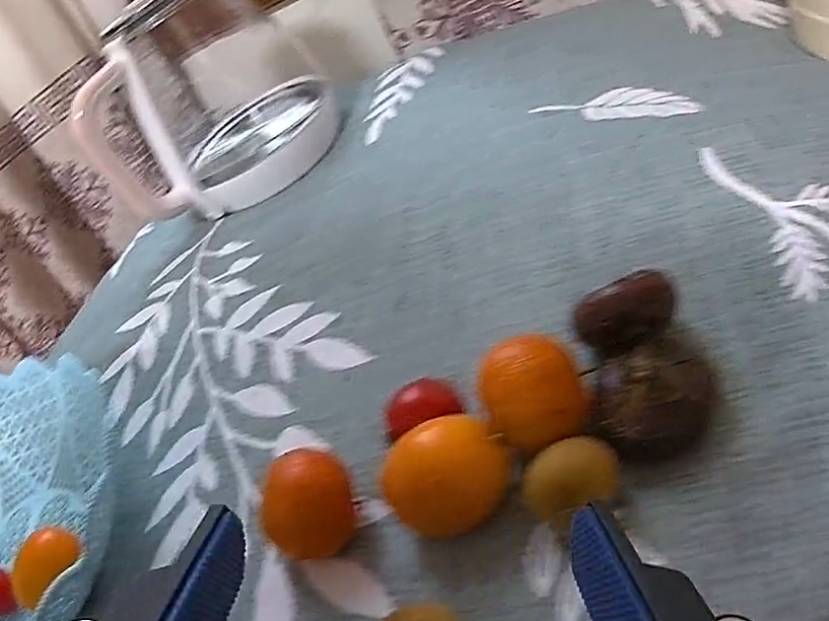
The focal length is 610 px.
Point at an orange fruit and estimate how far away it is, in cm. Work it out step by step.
Location: (449, 472)
Edge pixels: (394, 511), (499, 441)
Size in the image = √((499 - 394)² + (511 - 441)²) = 126 px
True size ≈ 4.0 cm
Distance from the camera = focal length × true size / size in the image = 610 × 4.0 / 126 = 19.4 cm
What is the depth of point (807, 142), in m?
0.237
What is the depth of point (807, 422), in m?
0.163
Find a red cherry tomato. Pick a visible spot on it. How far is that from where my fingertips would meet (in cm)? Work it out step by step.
Where the fingertips would meet: at (412, 523), depth ≈ 12.9 cm
Red cherry tomato: at (421, 401), depth ≈ 21.5 cm
Forward = object depth - fingertip depth = 21.5 - 12.9 = 8.6 cm
Right of the fingertips ≈ 0.4 cm
Down from the fingertips ≈ -2.0 cm
Total distance = √(forward² + right² + down²) = √(8.6² + 0.4² + (-2.0)²) = 8.8 cm
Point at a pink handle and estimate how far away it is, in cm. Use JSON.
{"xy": [87, 116], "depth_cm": 37.3}
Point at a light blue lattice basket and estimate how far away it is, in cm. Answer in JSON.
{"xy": [16, 463], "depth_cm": 32.1}
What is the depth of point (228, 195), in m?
0.459
